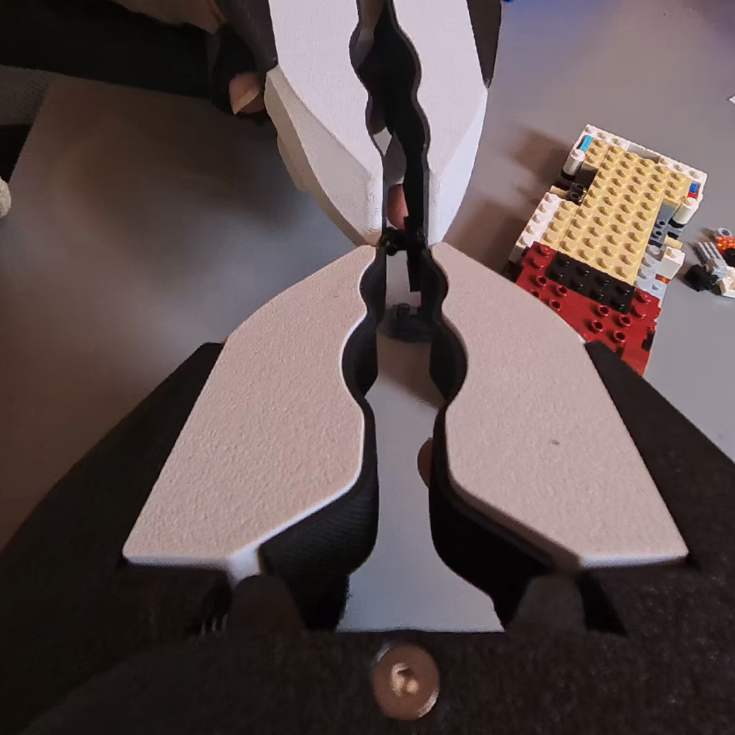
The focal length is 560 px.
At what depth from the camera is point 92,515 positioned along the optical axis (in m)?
0.07

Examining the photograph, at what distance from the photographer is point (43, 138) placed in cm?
25.1

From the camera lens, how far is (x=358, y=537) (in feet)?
0.25

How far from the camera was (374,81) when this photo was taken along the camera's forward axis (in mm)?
179

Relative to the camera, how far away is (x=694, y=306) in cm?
23.4

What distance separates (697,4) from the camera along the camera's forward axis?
1.324ft

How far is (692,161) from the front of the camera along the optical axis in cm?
28.9

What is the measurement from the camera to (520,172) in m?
0.27

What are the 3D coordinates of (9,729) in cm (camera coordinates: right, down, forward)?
(-3.1, 3.1, 5.8)

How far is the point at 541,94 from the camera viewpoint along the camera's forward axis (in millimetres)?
311
